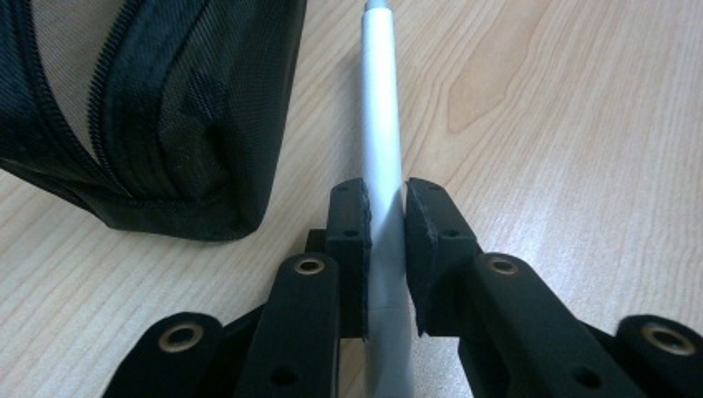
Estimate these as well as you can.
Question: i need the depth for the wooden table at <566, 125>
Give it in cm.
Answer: ~15.2 cm

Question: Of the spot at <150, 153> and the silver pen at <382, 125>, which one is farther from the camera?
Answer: the silver pen at <382, 125>

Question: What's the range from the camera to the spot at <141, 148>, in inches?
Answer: ~3.0 in

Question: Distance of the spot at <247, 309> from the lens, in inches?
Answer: ~4.5 in

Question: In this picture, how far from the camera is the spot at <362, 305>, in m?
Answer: ~0.081 m

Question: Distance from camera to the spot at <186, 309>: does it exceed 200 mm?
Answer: no

